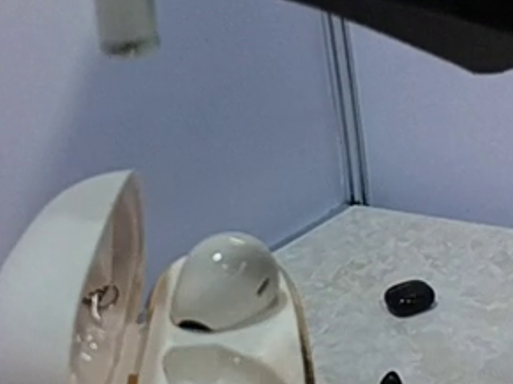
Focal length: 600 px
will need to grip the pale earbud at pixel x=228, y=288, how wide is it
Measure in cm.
around 1.4 centimeters
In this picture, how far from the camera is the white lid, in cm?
around 7.0 centimeters
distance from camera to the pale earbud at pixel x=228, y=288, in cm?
around 8.2 centimeters
